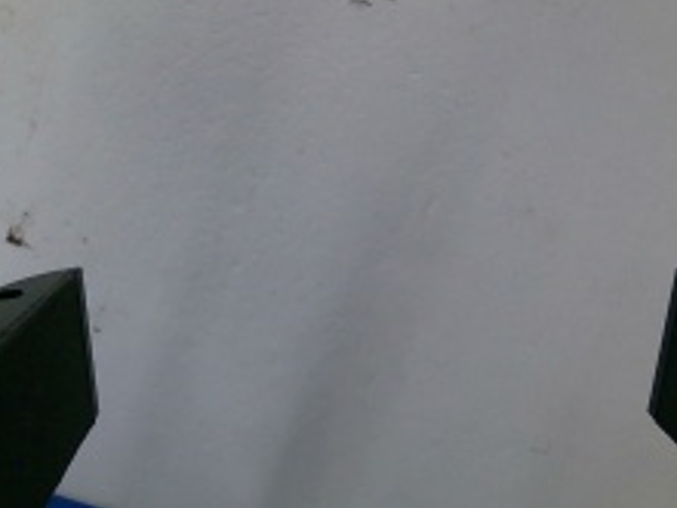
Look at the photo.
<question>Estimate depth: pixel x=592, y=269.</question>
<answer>0.227 metres.</answer>
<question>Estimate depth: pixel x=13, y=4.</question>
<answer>0.228 metres.</answer>
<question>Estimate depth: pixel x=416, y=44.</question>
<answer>0.226 metres.</answer>
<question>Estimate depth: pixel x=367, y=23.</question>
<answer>0.226 metres.</answer>
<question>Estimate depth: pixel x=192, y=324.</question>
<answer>0.231 metres.</answer>
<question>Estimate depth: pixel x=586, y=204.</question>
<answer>0.226 metres.</answer>
